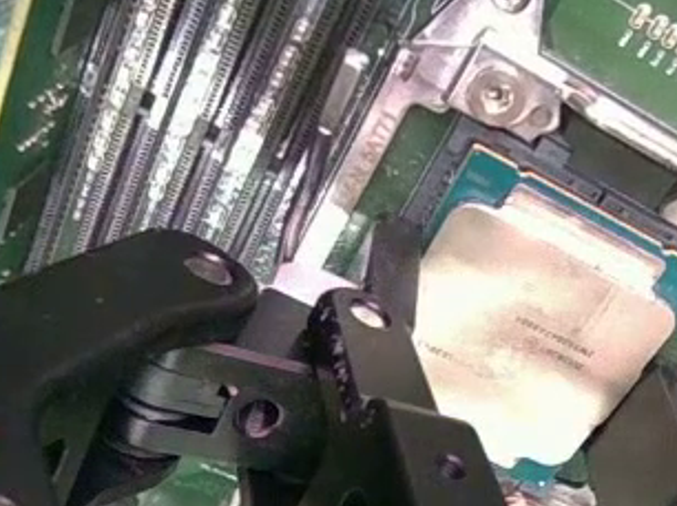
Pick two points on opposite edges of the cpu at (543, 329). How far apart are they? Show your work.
Actual span ≈ 4.3 cm
Endpoints: (421, 264), (637, 380)
Span in pixels = √((637 − 421)² + (380 − 264)²) = 245 px
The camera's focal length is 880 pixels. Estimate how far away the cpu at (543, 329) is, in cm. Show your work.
Distance from the camera = focal length × actual span / span in pixels = 880 × 4.3 / 245 = 15.4 cm
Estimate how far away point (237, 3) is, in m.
0.125
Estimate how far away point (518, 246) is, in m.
0.139
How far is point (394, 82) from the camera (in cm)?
13.2
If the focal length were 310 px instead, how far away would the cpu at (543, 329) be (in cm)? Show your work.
Distance from the camera = focal length × actual span / span in pixels = 310 × 4.3 / 245 = 5.4 cm
